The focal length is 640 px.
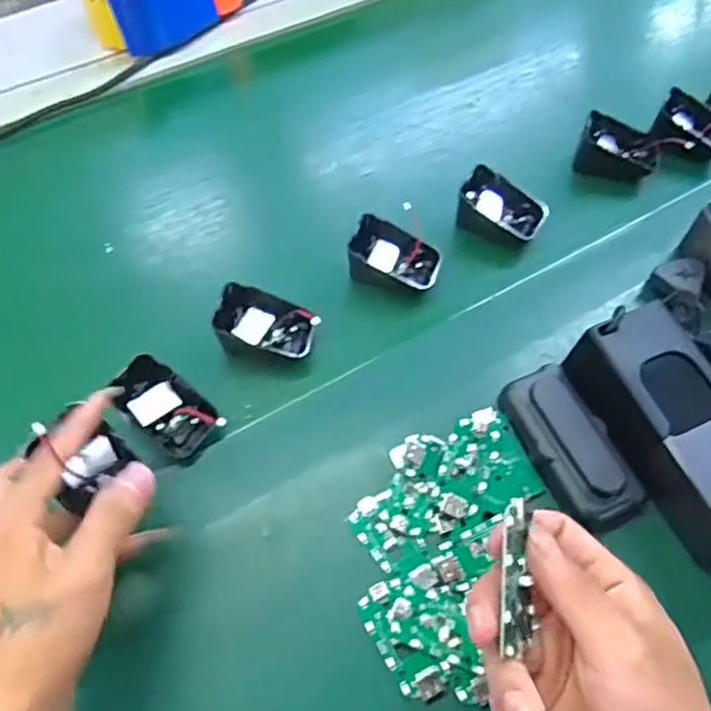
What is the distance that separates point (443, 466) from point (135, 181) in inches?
19.71

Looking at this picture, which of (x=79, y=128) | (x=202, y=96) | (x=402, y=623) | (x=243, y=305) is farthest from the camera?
(x=202, y=96)

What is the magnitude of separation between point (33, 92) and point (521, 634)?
654 mm

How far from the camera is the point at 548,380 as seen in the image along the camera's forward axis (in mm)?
418

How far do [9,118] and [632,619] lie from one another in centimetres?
66.1

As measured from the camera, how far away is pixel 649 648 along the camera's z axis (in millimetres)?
249

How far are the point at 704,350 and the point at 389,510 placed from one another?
0.221 m

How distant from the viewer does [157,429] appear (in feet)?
1.384

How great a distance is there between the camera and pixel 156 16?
643 mm

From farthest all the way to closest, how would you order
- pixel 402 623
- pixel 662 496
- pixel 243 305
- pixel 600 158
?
1. pixel 600 158
2. pixel 243 305
3. pixel 662 496
4. pixel 402 623

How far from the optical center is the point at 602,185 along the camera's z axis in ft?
1.874

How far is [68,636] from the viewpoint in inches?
10.76

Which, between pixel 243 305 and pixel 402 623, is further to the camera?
pixel 243 305

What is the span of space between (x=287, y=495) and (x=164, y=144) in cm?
47.9

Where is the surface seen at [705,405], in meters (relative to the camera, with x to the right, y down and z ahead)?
(0.211, 0.030, 0.383)

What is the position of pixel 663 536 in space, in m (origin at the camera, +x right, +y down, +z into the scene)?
(0.193, 0.113, 0.397)

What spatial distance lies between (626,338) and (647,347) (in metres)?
0.014

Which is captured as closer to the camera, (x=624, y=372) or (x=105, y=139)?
(x=624, y=372)

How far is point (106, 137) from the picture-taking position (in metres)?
0.666

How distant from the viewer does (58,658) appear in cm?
26.8

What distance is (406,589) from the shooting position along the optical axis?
0.367m

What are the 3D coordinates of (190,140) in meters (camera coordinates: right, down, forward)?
(-0.190, -0.247, 0.732)

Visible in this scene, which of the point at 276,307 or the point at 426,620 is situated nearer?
the point at 426,620
